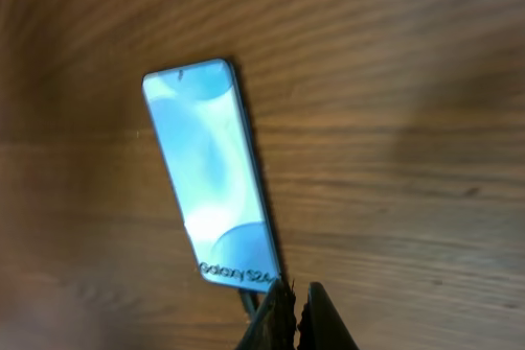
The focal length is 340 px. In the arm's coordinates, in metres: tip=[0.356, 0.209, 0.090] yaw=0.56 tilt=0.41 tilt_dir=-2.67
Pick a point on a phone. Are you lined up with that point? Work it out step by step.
Phone: at (193, 96)
Spot straight below the gripper: (382, 173)
Offset right in the image ≈ -0.114 m
Offset up in the image ≈ 0.033 m
Image right, in the arm's axes = (cos(yaw), sin(yaw)) = (cos(0.56), sin(0.56)) = (0.847, 0.531)
Image up, in the arm's axes = (-sin(yaw), cos(yaw)) = (-0.531, 0.847)
Move = offset right * image right + offset up * image up = -0.114 * (0.847, 0.531) + 0.033 * (-0.531, 0.847) = (-0.114, -0.033) m
New position = tip + move = (0.356, 0.209) + (-0.114, -0.033) = (0.242, 0.176) m
Length of the move = sqrt((-0.114)^2 + (-0.033)^2) = 0.119 m
Lined up (within 0.02 m)? 0.119 >= 0.02, so no
